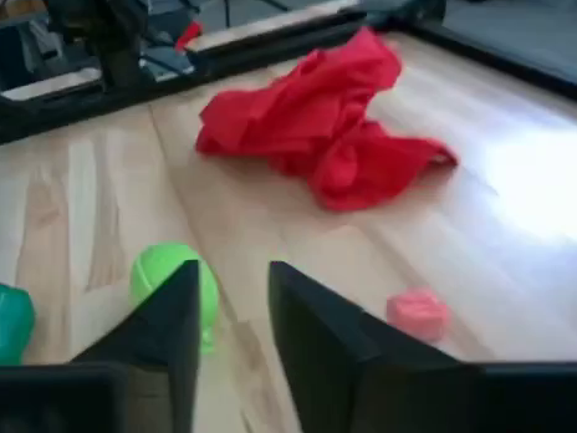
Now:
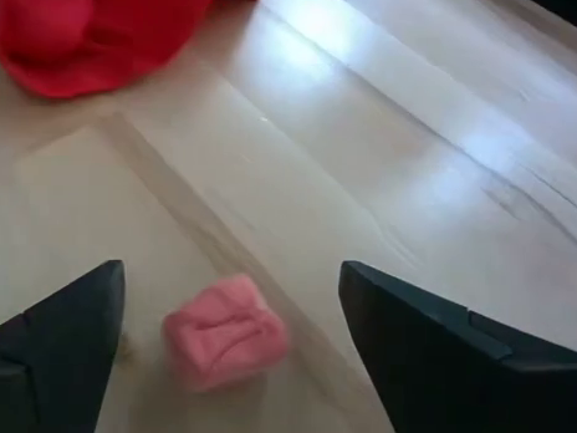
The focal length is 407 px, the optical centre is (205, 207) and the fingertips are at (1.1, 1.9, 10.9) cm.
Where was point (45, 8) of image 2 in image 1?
[339, 170]
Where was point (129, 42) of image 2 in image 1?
[374, 185]
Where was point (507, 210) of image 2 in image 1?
out of view
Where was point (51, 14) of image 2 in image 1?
[341, 173]
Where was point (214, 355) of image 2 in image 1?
[412, 312]
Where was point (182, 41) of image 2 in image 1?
[404, 186]
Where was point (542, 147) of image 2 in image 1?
out of view
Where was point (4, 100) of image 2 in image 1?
[312, 209]
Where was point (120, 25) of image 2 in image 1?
[371, 177]
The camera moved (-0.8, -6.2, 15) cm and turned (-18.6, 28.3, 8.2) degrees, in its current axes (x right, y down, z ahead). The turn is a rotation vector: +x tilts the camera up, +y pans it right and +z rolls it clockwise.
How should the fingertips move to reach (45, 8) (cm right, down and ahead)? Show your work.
In image 1: (339, 170)
Lens distortion: small
Corrected for the turn = (339, 170) rotated by (18.6, -28.3, -8.2) degrees = (117, 24)
Parallax in x = 117 - 45 = 72 px
Pixels from centre = 117 - 205 = -88 px
Depth = (focal length * move right - pixels from centre * move ahead) / parallax = (407 * (-0.8) - (-88) * 15) / 72 = (-325.6 - (-1320)) / 72 = 994.4 / 72 = 13.8 cm
Right of the camera = (x - centre x) * depth / focal length = (45 - 205) * 13.8 / 407 = -5.4 cm
Down from the camera = (y - centre y) * depth / focal length = (8 - 207) * 13.8 / 407 = -6.7 cm
From the fingertips = (right, down, depth) - fingertips = (-5.4, -6.7, 13.8) - (1.1, 1.9, 10.9) = (-6.5, -8.6, 2.9) cm
Between the fingers? no
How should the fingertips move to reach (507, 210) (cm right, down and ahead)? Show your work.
In image 1: out of view, so can't triangulate
Depth by eye ~ 14.7 cm
Right of the camera ~ 11.1 cm
Down from the camera ~ 0.1 cm
From the fingertips = (right, down, depth) - fingertips = (11.1, 0.1, 14.7) - (1.1, 1.9, 10.9) = (10.0, -1.8, 3.8) cm
Between the fingers? no
